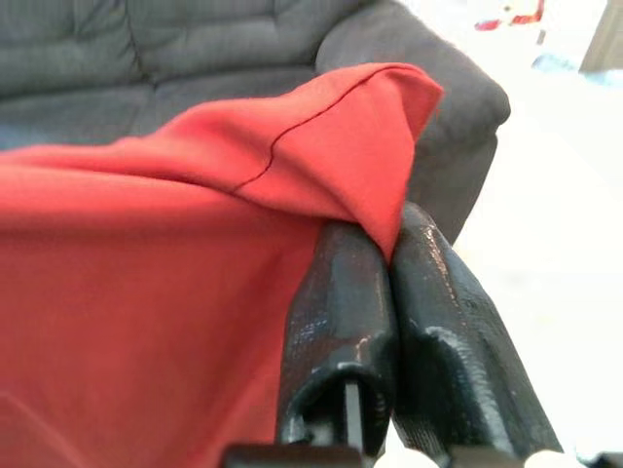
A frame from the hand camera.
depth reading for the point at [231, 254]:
9.4 centimetres
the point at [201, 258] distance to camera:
9.4 centimetres
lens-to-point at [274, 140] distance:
7.6 centimetres
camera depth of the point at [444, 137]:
70.1 centimetres
